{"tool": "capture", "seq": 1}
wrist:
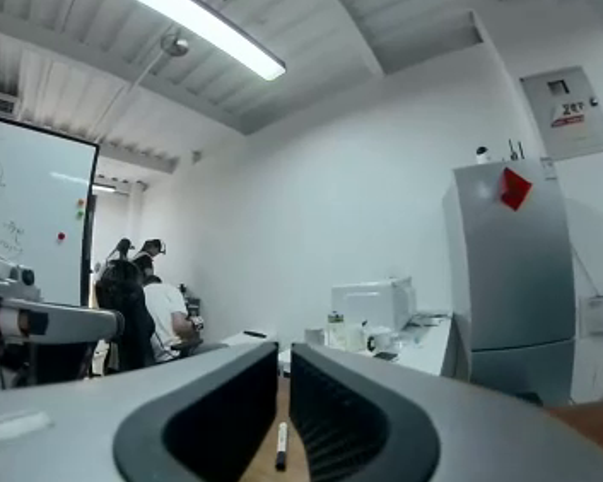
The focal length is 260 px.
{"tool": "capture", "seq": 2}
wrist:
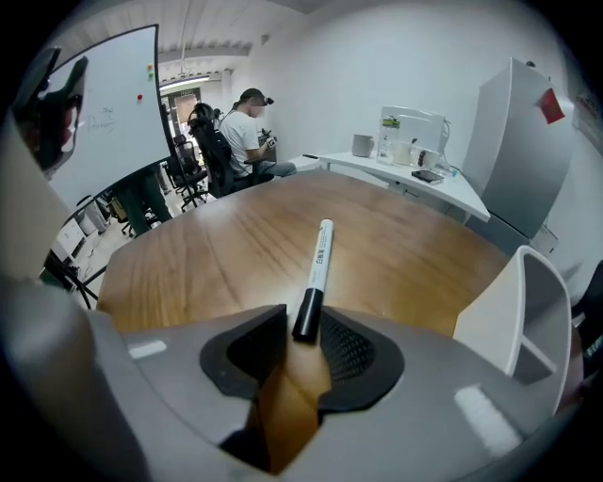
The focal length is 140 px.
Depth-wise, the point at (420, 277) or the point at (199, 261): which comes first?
point at (420, 277)
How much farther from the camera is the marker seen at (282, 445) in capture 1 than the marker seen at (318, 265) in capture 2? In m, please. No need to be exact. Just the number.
0.3
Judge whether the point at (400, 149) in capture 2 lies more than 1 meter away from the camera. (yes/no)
no
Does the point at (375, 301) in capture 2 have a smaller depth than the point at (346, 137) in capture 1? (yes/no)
yes
